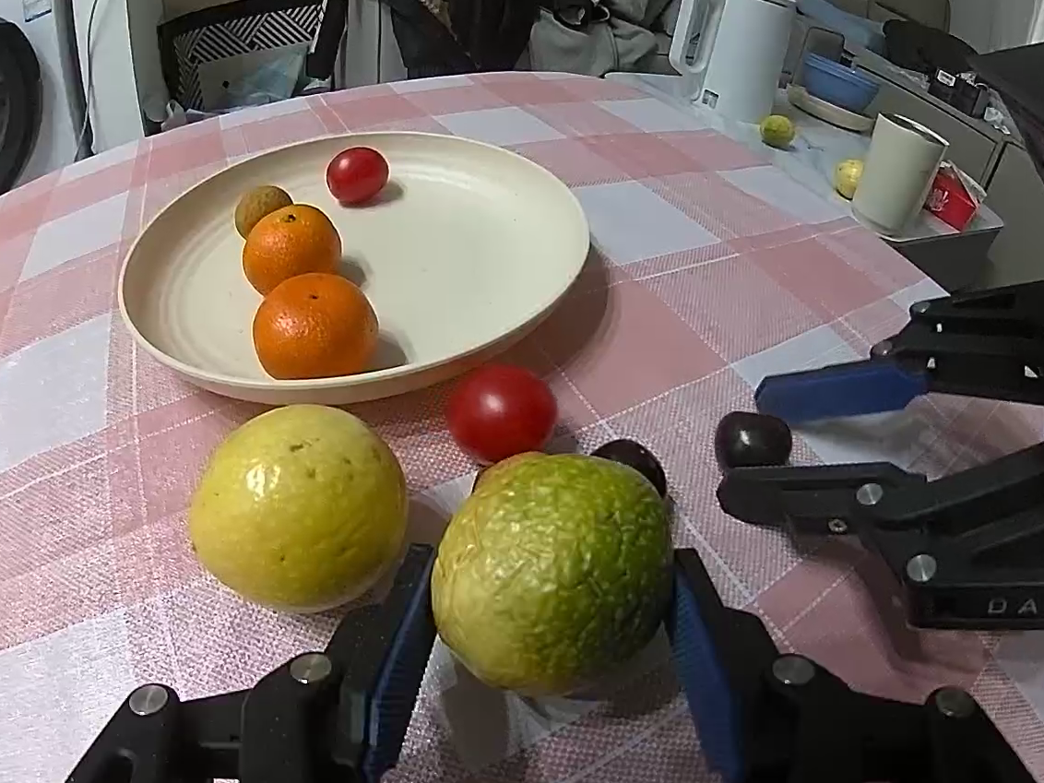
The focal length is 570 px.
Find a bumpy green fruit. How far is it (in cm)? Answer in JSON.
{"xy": [549, 535], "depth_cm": 9.7}
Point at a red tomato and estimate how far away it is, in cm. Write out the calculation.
Position in the image: (502, 412)
Endpoints: (449, 425), (554, 396)
Span in the image = √((554 − 449)² + (425 − 396)²) = 109 px
Physical span ≈ 2.9 cm
Distance from the camera = focal length × physical span / span in the image = 570 × 2.9 / 109 = 15.2 cm
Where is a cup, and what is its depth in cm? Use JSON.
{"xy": [899, 175], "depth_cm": 49.1}
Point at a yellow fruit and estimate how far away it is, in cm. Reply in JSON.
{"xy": [299, 506], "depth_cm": 10.4}
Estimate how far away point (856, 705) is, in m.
0.07
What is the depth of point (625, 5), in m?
1.05
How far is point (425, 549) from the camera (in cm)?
11.5
